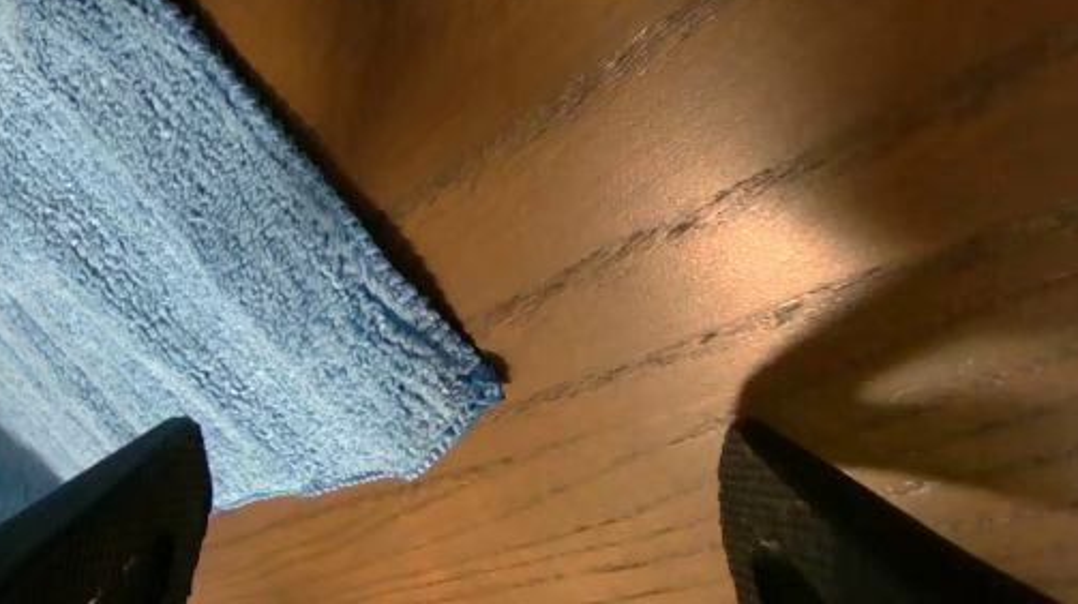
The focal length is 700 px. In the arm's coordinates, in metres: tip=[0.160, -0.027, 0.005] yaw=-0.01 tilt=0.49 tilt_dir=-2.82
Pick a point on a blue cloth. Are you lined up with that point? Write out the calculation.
Blue cloth: at (67, 230)
Going straight down, the gripper lands at: (515, 368)
Error right in the image ≈ -0.109 m
Error up in the image ≈ -0.006 m (measured parallel to the ground, though from here the point appears above the landing spot)
Image right, in the arm's axes = (cos(yaw), sin(yaw)) = (cos(-0.01), sin(-0.01)) = (1.000, -0.010)
Image up, in the arm's axes = (-sin(yaw), cos(yaw)) = (0.010, 1.000)
Move = error right × image right + error up × image up = -0.109 × (1.000, -0.010) + (-0.006) × (0.010, 1.000) = (-0.109, -0.005) m
Target = tip + move = (0.160, -0.027) + (-0.109, -0.005) = (0.051, -0.032) m
Length of the move = √((-0.109)² + (-0.005)²) = 0.109 m
Lined up (within 0.02 m)? 0.109 ≥ 0.02, so no
